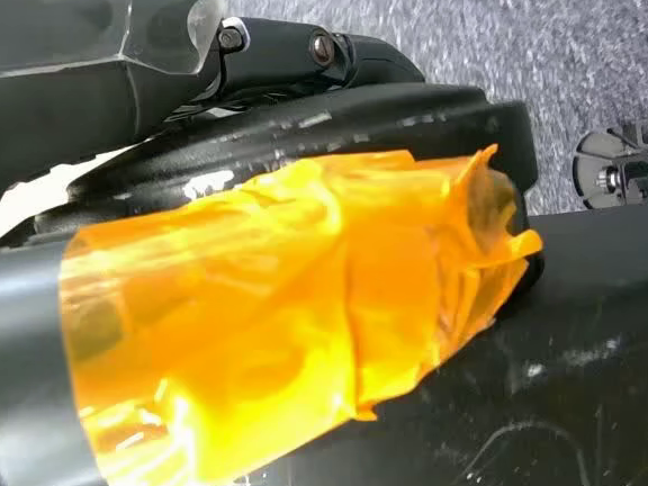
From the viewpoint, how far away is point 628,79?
947 millimetres

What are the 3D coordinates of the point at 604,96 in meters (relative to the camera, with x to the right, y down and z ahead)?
(0.543, -0.286, 0.976)

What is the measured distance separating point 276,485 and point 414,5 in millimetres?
1152

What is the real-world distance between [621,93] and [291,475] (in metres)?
1.087

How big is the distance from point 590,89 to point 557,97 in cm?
5.8

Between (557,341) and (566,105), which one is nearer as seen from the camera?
(557,341)

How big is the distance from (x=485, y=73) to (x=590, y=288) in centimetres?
105.9

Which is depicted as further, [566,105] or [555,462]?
[566,105]

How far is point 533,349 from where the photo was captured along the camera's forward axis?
0.340 ft

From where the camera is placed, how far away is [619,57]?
953 millimetres

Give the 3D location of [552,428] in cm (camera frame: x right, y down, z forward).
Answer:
(4.7, 3.8, 10.4)

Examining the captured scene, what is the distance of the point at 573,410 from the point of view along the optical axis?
0.105 m

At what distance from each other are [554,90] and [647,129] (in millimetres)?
188

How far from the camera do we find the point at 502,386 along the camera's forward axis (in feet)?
0.329

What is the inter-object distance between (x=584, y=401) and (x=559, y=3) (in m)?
1.114

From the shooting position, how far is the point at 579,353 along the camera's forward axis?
0.105 m

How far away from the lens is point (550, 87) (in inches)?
40.35

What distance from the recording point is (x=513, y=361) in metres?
0.102

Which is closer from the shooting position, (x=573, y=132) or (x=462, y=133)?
(x=462, y=133)

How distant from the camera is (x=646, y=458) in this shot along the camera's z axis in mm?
111

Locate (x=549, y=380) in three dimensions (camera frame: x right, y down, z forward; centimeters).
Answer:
(4.6, 2.8, 10.3)
